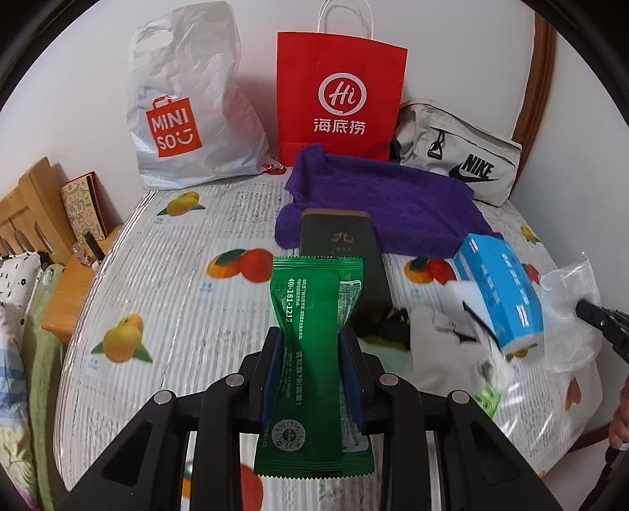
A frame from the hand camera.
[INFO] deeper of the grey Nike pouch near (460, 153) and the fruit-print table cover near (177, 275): grey Nike pouch
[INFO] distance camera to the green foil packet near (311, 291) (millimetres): 134
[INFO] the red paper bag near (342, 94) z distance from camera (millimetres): 337
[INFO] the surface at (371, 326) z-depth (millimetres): 213
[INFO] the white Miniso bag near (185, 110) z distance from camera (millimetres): 254
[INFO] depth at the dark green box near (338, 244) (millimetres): 226
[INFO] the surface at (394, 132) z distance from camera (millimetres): 400
